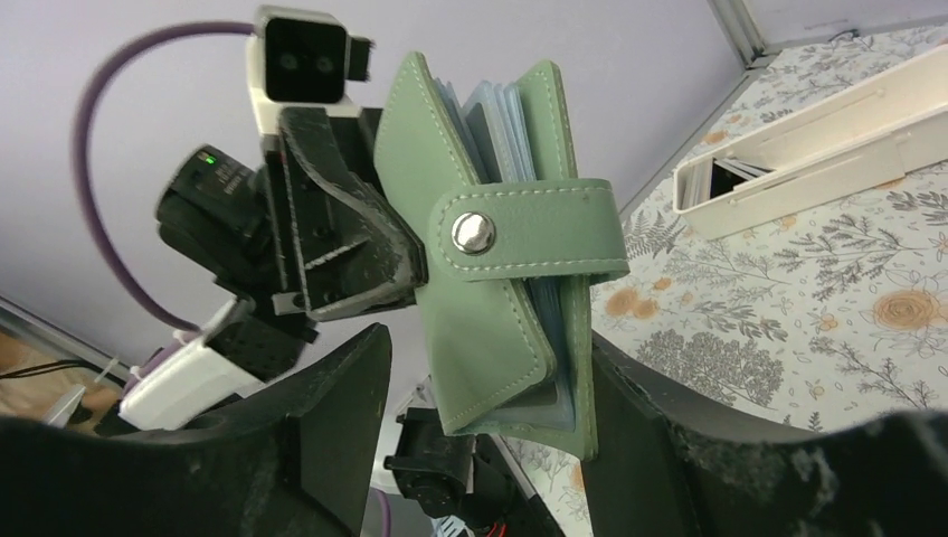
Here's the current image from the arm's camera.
Would you say the sage-green card holder at x=504, y=232 is less than 0.068 m from the gripper's fingertips? Write 1 for yes and 0 for no.
1
